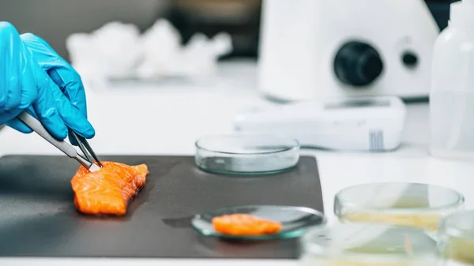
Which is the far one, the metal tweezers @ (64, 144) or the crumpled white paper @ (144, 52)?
the crumpled white paper
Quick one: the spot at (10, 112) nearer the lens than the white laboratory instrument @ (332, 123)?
yes
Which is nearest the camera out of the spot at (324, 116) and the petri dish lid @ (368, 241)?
the petri dish lid @ (368, 241)
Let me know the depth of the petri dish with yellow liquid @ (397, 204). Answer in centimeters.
73.6 cm
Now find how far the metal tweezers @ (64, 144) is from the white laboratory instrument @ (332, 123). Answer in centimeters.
26.5 cm
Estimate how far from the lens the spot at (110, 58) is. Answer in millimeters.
1380 mm
